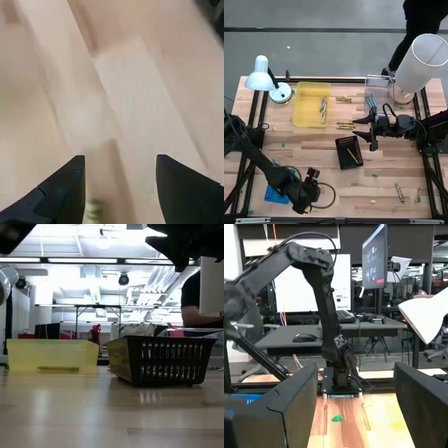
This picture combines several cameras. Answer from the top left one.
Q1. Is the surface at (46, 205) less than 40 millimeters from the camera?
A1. No

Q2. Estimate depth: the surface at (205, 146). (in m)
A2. 0.182 meters

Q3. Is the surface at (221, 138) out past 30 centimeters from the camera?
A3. No

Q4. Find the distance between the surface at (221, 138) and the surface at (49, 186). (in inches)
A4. 5.8 inches

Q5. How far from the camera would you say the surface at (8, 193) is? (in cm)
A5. 18.5 centimeters

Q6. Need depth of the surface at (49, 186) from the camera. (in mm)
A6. 73 millimeters

